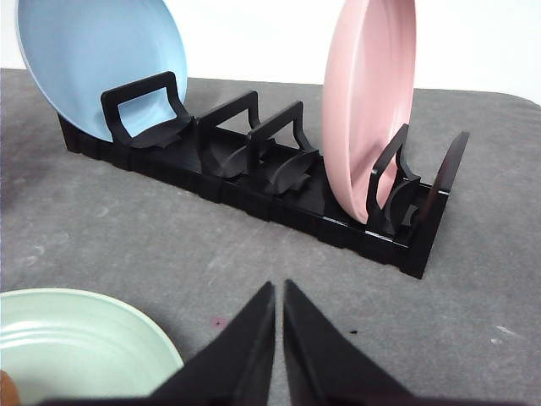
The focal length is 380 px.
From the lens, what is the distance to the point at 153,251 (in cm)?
30.8

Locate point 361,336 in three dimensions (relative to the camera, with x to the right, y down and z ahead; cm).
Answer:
(5.5, 8.8, 25.1)

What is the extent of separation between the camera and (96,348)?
0.23 meters

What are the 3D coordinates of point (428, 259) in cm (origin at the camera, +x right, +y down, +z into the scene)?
(12.4, 4.7, 31.6)

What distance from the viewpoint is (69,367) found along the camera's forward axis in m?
0.22

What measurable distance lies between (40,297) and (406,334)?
23.2 centimetres

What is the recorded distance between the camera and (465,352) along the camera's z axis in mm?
246

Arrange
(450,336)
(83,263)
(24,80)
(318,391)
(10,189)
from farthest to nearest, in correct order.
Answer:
(24,80), (10,189), (83,263), (450,336), (318,391)

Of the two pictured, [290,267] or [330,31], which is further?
[330,31]

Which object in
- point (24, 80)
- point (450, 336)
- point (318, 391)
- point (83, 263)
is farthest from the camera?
point (24, 80)

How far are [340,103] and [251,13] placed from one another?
18.73 inches

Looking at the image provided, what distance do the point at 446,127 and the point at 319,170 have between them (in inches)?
10.08

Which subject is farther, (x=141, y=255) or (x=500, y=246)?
(x=500, y=246)

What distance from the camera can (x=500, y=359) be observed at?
0.798 ft

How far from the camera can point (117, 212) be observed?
34.8cm

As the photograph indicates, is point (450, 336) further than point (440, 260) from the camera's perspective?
No

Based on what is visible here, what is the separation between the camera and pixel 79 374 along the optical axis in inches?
8.43

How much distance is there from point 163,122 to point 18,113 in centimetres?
22.3

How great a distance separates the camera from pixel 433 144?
0.51 metres

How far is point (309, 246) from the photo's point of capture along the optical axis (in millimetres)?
323

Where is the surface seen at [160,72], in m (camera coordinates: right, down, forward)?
(-0.146, -0.161, 0.477)

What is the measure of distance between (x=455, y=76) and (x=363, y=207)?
1.616 ft

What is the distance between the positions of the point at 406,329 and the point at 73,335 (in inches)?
8.26
